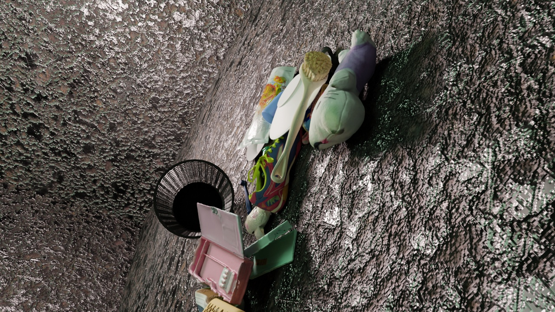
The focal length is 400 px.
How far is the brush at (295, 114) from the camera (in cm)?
77.0
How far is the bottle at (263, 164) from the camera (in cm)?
102.6
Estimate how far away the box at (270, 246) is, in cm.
82.8
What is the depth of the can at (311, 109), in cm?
83.3
